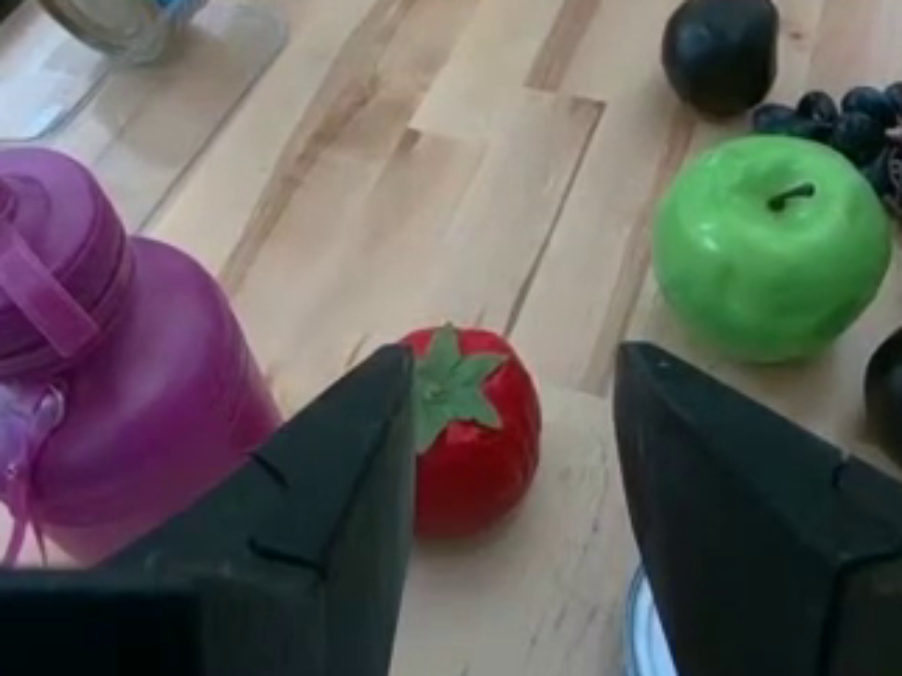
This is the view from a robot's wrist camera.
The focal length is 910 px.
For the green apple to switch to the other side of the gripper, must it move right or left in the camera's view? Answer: left
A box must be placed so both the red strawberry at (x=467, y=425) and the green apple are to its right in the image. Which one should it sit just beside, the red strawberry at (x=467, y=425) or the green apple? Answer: the red strawberry
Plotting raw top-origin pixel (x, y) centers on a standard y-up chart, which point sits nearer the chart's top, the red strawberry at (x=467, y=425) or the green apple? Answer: the red strawberry
